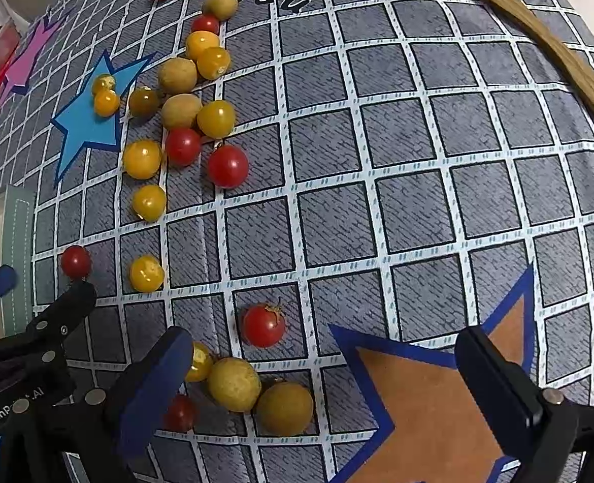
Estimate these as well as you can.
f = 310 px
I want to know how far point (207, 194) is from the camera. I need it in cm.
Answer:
16.5 centimeters
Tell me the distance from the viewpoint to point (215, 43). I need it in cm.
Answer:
16.9 centimeters
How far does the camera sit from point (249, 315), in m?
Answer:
0.137 meters
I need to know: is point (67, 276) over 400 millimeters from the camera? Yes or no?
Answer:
no
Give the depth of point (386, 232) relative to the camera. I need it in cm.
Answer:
14.3 centimeters
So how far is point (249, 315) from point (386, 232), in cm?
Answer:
7.4 centimeters
